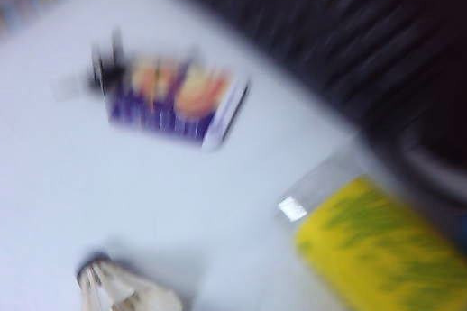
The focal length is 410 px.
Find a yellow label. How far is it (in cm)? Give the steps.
Location: (396, 270)
Edges: (347, 303), (429, 225)
Span in pixels = √((429 − 347)² + (303 − 225)²) = 113 px
Real span ≈ 5.7 cm
Depth = focal length × real span ÷ span in pixels = 410 × 5.7 ÷ 113 = 20.7 cm
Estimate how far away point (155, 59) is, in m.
0.371
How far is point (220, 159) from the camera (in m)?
0.319
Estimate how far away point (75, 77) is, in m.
0.394
